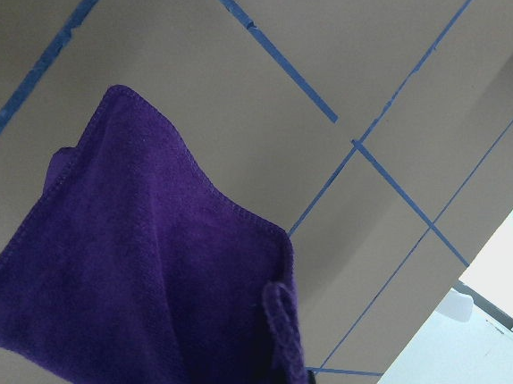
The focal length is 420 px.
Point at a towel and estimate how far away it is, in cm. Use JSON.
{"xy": [134, 276], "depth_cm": 18.9}
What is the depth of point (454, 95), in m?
0.694
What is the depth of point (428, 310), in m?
1.177
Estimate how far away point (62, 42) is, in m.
0.316
